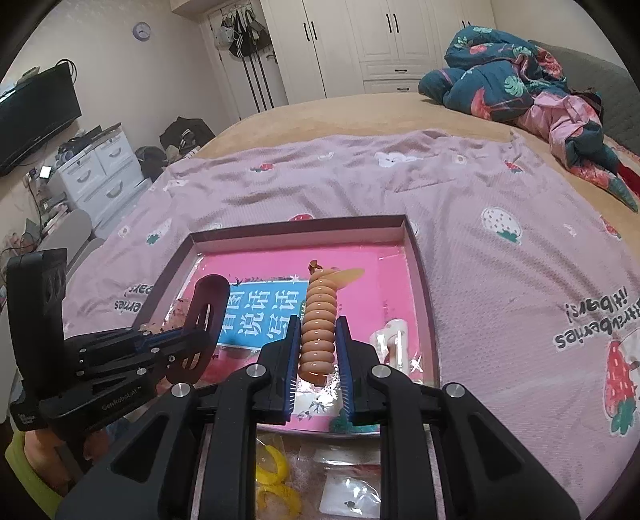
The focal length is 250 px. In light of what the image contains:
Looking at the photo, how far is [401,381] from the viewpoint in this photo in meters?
0.070

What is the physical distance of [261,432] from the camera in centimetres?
13.5

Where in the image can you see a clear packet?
(351,496)

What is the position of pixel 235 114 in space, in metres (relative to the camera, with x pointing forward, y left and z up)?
(2.781, 1.116, 2.031)

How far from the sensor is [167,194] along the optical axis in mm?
552

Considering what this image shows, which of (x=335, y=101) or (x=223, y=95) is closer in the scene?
(x=335, y=101)

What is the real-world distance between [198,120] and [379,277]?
2.383 m

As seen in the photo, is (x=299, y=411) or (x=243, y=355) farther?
(x=243, y=355)

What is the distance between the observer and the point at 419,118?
720mm

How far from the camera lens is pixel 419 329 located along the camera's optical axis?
0.200 m

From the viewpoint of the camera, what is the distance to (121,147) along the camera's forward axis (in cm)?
102.2

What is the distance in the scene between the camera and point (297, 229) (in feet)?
0.995

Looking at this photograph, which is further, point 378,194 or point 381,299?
point 378,194

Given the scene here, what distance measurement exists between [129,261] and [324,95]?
8.067 feet

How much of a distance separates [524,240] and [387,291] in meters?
0.199

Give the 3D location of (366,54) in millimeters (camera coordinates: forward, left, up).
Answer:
(1696, -472, 2021)

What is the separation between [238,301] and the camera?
0.870 ft

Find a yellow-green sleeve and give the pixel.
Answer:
(29,479)

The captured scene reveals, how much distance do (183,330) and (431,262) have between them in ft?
0.809
